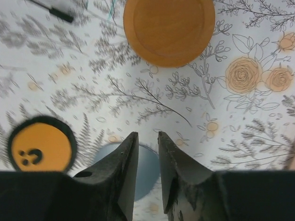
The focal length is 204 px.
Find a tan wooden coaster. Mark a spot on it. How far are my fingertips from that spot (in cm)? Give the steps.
Where the fingertips would meet: at (148, 135), depth ≈ 14.9 cm
Tan wooden coaster: at (169, 28), depth ≈ 20.3 cm
Ahead = object depth - fingertip depth = 20.3 - 14.9 = 5.4 cm
Right of the fingertips ≈ 2.1 cm
Down from the fingertips ≈ -10.0 cm
Total distance = sqrt(ahead^2 + right^2 + down^2) = sqrt(5.4^2 + 2.1^2 + (-10.0)^2) = 11.6 cm
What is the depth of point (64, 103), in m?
0.228
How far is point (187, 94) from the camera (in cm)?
22.5
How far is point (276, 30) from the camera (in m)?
0.207
